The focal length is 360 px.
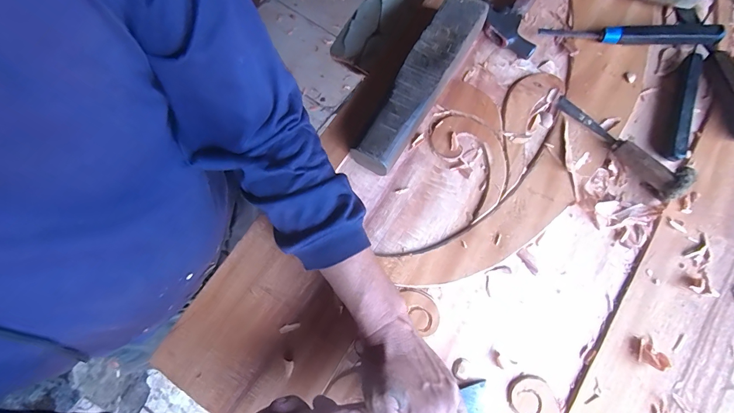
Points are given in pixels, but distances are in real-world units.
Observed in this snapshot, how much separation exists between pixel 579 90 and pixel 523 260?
248 mm

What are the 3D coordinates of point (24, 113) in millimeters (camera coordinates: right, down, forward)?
(-167, -46, 185)

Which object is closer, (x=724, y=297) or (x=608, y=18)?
(x=724, y=297)

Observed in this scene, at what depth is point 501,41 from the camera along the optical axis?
0.489 metres

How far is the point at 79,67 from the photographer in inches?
7.66

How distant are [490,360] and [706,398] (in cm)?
22.6

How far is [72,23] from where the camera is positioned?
180 mm

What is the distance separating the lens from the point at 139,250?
0.313 m

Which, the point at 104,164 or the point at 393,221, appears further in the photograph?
the point at 393,221

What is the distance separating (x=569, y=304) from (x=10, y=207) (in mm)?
485

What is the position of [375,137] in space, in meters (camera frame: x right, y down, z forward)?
(0.011, -0.081, 0.427)

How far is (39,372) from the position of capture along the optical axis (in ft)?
1.092

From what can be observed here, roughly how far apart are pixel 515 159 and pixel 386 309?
253 mm

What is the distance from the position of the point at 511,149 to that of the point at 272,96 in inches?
11.89

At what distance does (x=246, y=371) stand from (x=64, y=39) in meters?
0.342

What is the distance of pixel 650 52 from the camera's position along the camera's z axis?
48.7 centimetres

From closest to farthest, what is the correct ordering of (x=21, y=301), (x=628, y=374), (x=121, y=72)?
(x=121, y=72)
(x=21, y=301)
(x=628, y=374)

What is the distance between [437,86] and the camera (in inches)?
17.38

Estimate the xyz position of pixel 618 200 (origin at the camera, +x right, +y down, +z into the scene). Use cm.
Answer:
(30.7, -0.7, 43.3)

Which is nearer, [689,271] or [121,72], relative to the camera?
[121,72]

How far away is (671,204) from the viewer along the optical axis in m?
0.424

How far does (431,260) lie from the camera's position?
1.392 feet

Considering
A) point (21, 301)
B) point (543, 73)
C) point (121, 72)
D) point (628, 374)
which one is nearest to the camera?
point (121, 72)
